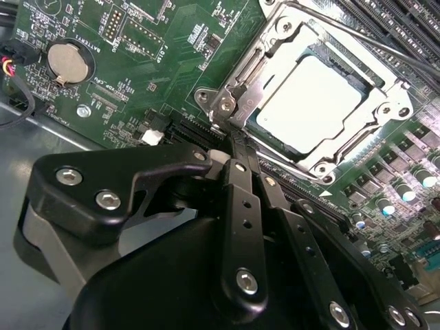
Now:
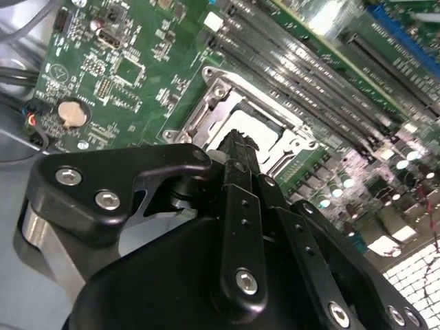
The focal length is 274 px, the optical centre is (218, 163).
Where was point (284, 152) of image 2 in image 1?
[365, 123]
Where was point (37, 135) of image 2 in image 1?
[20, 94]
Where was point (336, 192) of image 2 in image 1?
[428, 180]
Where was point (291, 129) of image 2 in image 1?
[380, 88]
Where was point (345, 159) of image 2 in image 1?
out of view
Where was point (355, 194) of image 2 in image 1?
out of view
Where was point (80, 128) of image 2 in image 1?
[80, 86]
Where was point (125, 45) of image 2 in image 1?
out of view
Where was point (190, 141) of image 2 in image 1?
[232, 106]
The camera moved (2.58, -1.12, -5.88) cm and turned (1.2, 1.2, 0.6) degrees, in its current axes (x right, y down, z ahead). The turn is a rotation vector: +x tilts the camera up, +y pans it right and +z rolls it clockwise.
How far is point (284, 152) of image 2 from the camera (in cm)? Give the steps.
Same point in image 1: (365, 123)
Lens distortion: small
With the camera's turn undone = (365, 123) rotated by (-1.2, -1.2, -0.6) degrees = (357, 128)
Parallax in x = 357 - 284 = 73 px
Pixels from centre = 357 - 218 = 139 px
Depth = (focal length * move right - pixels from centre * move ahead) / parallax = (274 * 2.58 - 139 * (-5.88)) / 73 = (706.92 - (-817.32)) / 73 = 1524.24 / 73 = 20.9 cm
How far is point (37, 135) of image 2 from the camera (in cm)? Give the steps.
Same point in image 1: (20, 94)
Lens distortion: small
With the camera's turn undone = (20, 94) rotated by (-1.2, -1.2, -0.6) degrees = (11, 101)
Parallax in y = 101 - 135 = -34 px
Pixels from centre = 101 - 163 = -62 px
Depth = (focal length * move down - pixels from centre * move ahead) / parallax = (274 * (-1.12) - (-62) * (-5.88)) / (-34) = (-306.88 - 364.56) / (-34) = -671.44 / (-34) = 19.7 cm
